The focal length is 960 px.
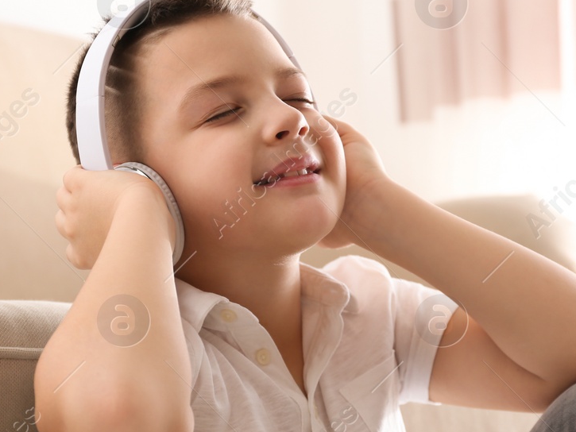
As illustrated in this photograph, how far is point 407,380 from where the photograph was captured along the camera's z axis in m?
0.95

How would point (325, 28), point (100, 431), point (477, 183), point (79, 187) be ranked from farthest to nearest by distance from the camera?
point (325, 28) → point (477, 183) → point (79, 187) → point (100, 431)

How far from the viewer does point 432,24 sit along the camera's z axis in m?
2.20

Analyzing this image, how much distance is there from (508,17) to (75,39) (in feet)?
3.00

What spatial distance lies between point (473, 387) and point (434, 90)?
1352mm

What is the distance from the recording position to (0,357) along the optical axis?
2.69 feet

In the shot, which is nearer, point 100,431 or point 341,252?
point 100,431

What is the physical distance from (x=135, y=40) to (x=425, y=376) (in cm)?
43

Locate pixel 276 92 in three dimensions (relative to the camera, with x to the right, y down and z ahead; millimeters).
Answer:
(-10, -115, 891)

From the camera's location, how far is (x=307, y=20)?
2.56 metres

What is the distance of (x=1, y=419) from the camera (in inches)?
31.7

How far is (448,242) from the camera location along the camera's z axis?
92 centimetres

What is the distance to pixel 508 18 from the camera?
2058mm

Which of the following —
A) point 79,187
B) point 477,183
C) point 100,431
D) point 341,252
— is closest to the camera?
point 100,431

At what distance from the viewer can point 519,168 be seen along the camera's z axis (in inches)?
81.4

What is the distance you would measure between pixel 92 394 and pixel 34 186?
3.28 feet

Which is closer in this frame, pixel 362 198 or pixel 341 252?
pixel 362 198

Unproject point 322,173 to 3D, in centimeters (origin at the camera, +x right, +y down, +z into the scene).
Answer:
(3, -4, 88)

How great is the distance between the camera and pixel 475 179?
84.1 inches

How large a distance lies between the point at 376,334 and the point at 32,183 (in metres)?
0.87

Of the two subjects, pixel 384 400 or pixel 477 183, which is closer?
pixel 384 400

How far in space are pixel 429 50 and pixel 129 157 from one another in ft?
4.60

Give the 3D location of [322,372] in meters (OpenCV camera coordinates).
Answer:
(0.03, 0.14, 0.88)
